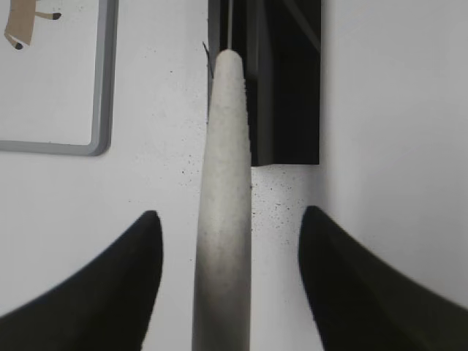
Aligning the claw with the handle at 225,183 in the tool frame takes 0.2 cm left and 2.0 cm up.
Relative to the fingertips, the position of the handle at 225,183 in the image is higher.
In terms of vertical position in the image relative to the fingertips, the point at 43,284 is further down.
